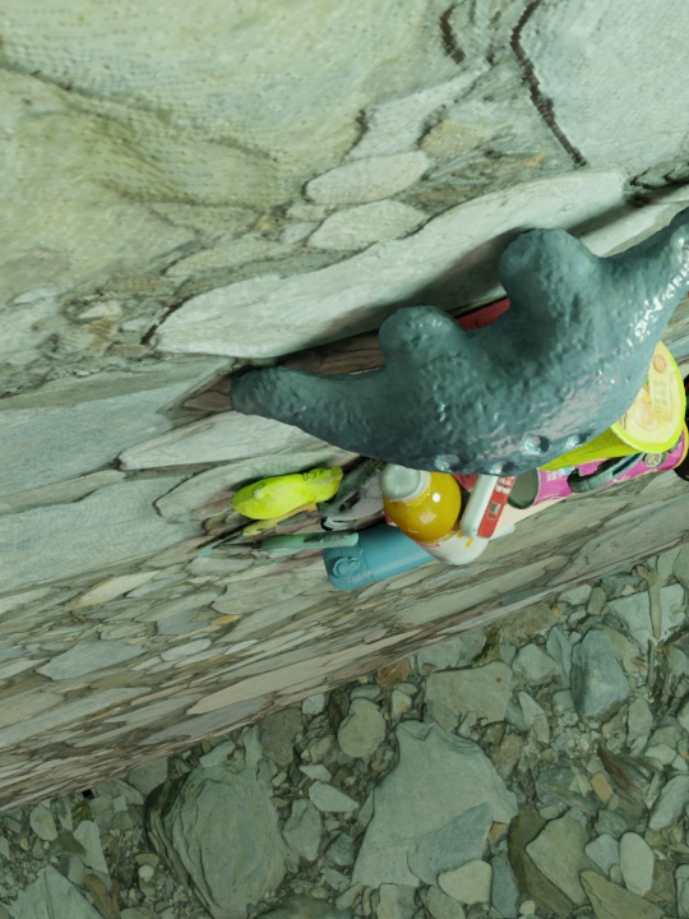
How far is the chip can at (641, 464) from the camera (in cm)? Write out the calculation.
Edge pixels: (508, 496), (687, 447)
Physical size across the view ≈ 18.5 cm
Size in the image = √((687 - 508)² + (496 - 447)²) = 186 px
Focal length ≈ 1170 px
Distance = focal length · physical size / size in the image = 1170 · 18.5 / 186 = 116.4 cm
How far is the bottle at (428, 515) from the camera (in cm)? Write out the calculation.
Edge pixels: (383, 470), (483, 551)
Physical size across the view ≈ 11.5 cm
Size in the image = √((483 - 383)² + (551 - 470)²) = 129 px
Distance = focal length · physical size / size in the image = 1170 · 11.5 / 129 = 104.3 cm
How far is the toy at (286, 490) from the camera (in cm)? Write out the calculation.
Edge pixels: (231, 505), (339, 485)
Physical size across the view ≈ 9.5 cm
Size in the image = √((339 - 231)² + (505 - 485)²) = 110 px
Distance = focal length · physical size / size in the image = 1170 · 9.5 / 110 = 101.0 cm
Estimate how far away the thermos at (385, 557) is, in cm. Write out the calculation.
Edge pixels: (327, 576), (418, 544)
Physical size across the view ≈ 11.1 cm
Size in the image = √((418 - 327)² + (576 - 544)²) = 96 px
Distance = focal length · physical size / size in the image = 1170 · 11.1 / 96 = 135.3 cm
